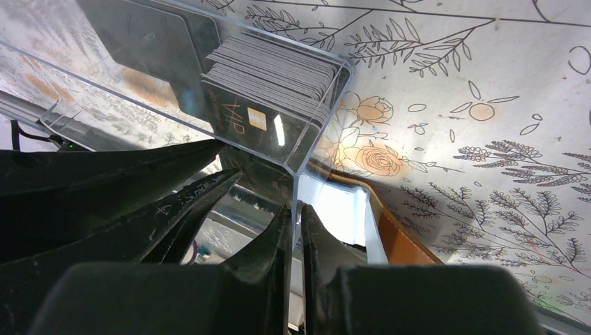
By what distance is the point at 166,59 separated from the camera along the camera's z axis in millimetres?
190

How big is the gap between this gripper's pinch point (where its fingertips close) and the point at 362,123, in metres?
0.056

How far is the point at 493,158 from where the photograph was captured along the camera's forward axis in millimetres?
138

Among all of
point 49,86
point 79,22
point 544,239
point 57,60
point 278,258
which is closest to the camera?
point 278,258

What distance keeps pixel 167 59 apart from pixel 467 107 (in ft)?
0.566

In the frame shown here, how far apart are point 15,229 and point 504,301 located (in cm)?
13.4

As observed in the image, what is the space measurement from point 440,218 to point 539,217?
0.052m

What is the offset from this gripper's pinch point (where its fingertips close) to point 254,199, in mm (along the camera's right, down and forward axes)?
(-47, 13, 182)

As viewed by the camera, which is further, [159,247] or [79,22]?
[79,22]

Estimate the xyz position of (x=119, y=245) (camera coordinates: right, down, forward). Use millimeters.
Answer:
(-58, 24, 97)

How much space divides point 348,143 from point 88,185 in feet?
0.421

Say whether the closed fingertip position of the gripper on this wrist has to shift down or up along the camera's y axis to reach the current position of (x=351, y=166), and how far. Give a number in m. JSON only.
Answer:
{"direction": "up", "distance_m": 0.021}

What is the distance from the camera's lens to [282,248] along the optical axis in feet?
0.294

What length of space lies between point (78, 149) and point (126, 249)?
1.509 ft

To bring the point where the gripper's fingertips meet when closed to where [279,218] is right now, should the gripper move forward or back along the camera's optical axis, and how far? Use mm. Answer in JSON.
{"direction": "back", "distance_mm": 31}

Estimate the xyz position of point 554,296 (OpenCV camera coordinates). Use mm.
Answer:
(179, 88, 208)

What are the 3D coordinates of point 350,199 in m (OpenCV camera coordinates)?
(0.037, 0.020, 0.215)

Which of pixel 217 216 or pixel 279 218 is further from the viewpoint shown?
pixel 217 216

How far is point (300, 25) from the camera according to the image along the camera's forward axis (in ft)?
0.424

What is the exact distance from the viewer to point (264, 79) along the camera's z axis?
0.125 metres

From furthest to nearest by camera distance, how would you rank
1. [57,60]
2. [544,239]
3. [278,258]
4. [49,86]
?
[49,86] > [57,60] > [544,239] > [278,258]

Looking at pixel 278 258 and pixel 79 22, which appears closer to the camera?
pixel 278 258

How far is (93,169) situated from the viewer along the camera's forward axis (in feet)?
0.358

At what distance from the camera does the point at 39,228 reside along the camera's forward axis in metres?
0.106

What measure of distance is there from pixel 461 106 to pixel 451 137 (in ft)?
0.064

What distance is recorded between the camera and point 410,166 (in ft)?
0.554

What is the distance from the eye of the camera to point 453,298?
0.102 ft
